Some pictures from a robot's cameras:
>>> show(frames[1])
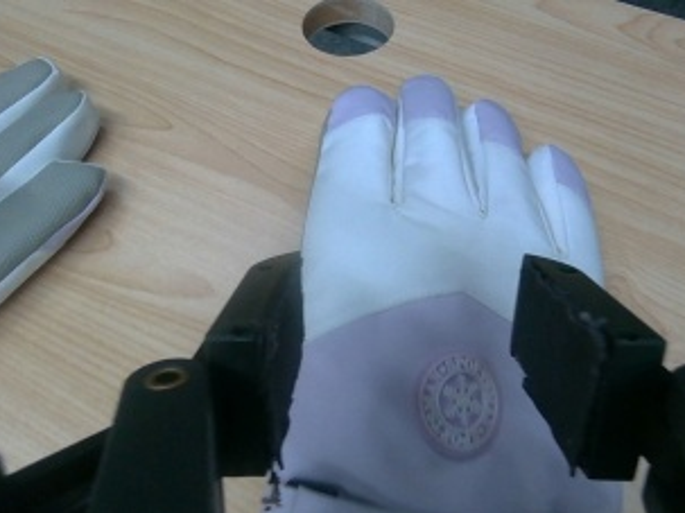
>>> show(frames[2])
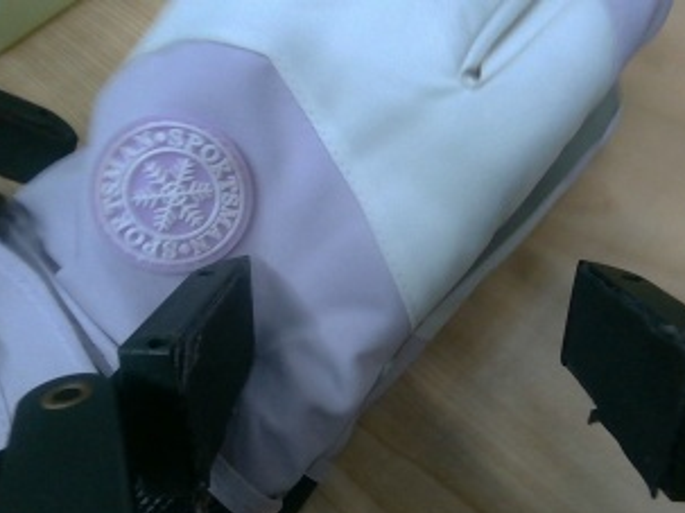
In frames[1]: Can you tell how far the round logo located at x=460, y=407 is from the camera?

140 mm

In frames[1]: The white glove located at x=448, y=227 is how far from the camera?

162 mm

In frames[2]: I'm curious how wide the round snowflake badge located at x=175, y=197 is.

32 mm

